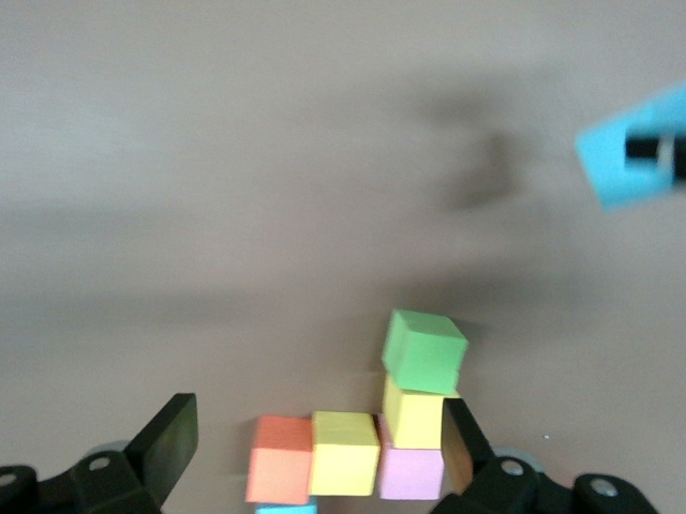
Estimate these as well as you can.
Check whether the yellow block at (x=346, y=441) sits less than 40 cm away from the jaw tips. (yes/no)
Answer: Yes.
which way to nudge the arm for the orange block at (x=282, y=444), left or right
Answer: Left, judging by the image.
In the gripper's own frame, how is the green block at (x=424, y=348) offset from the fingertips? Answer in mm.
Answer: The fingertips will meet the green block at (x=424, y=348) after a gripper-frame move of 86 mm to the right, 42 mm down and 234 mm forward.
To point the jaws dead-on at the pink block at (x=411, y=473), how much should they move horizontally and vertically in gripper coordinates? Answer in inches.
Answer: Aligning the claw with the pink block at (x=411, y=473) in the gripper frame takes 3.0 in to the right and 7.0 in down.
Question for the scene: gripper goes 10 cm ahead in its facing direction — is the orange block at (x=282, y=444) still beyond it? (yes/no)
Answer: Yes.
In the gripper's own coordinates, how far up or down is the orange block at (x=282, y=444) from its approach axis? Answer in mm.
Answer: The gripper's vertical error to the orange block at (x=282, y=444), expressed in its own frame, is 145 mm down.
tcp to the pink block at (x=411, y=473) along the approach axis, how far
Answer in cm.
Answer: Estimated 24.5 cm.
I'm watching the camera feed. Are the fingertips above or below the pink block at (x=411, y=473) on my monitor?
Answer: In the picture, the fingertips are above the pink block at (x=411, y=473).
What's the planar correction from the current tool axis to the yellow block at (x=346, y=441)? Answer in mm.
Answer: Move 10 mm to the right and 144 mm down.
